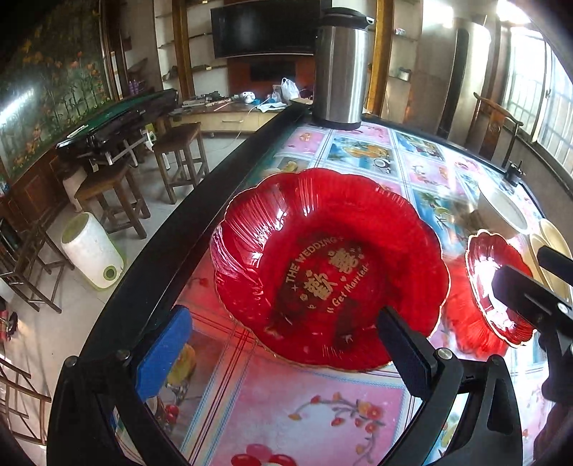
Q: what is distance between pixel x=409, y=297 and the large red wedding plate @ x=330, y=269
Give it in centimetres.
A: 8.0 centimeters.
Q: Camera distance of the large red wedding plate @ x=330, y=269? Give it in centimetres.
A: 20.3 centimeters.
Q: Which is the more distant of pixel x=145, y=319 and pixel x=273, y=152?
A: Pixel x=273, y=152.
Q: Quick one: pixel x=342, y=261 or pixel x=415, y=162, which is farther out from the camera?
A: Pixel x=415, y=162.
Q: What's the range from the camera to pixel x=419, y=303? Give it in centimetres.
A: 15.3 centimeters.
